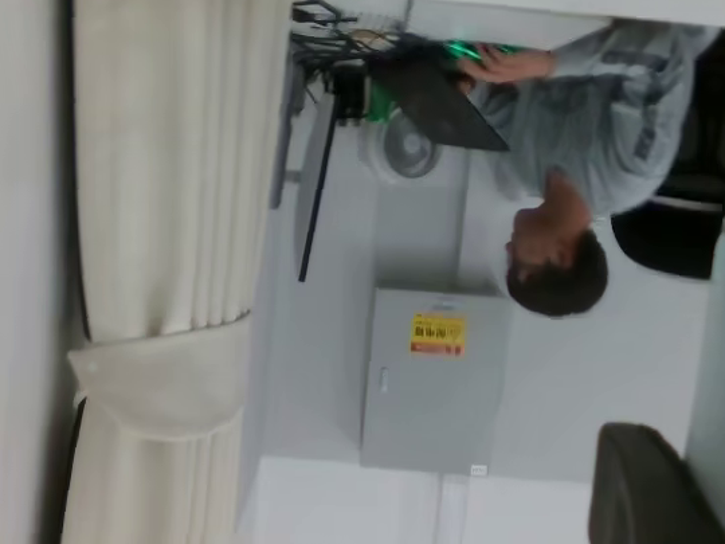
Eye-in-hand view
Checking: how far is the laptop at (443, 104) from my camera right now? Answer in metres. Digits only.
1.657
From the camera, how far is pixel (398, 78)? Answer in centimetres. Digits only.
172.1
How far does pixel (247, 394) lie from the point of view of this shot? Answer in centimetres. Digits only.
88.1
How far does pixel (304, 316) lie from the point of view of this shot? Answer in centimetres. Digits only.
308.8
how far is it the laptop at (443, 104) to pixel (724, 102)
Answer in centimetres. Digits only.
77.0
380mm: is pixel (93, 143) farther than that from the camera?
Yes.
